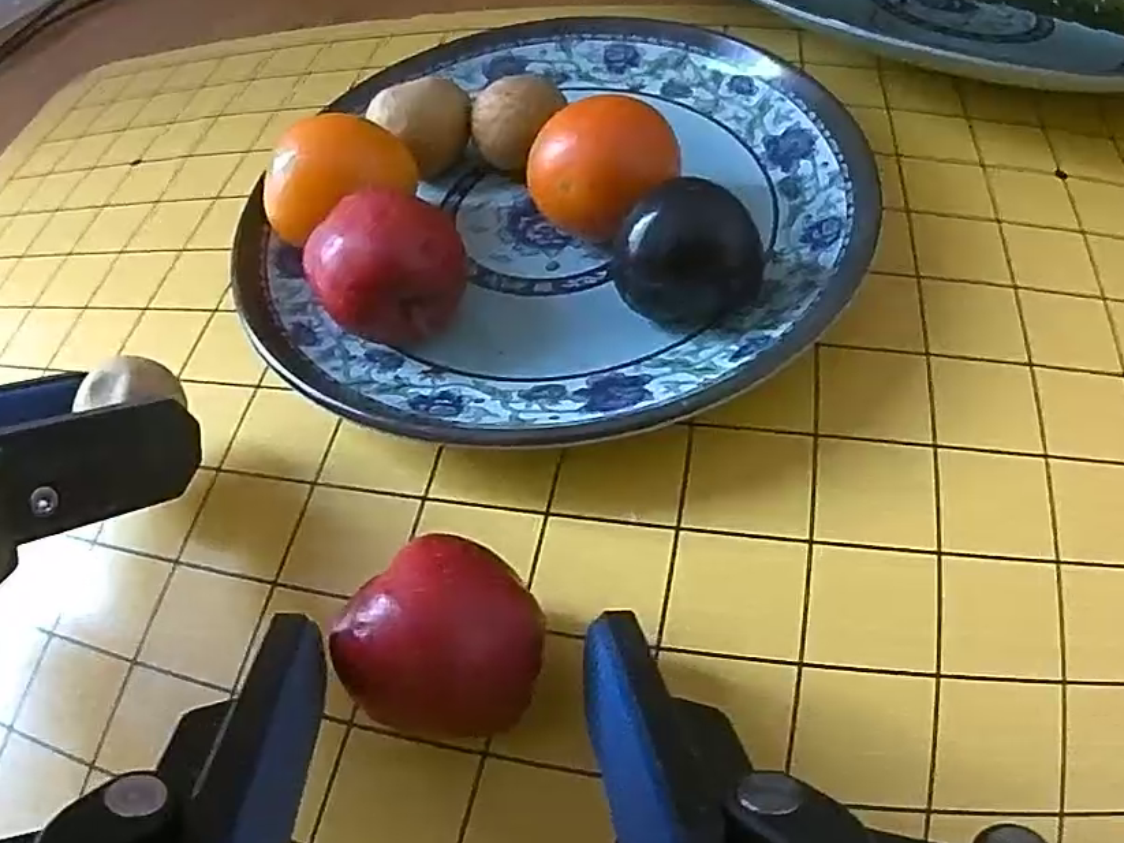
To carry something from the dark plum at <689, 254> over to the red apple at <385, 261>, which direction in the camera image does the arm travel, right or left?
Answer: Left.
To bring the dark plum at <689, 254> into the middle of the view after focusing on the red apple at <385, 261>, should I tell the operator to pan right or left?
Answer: Right.
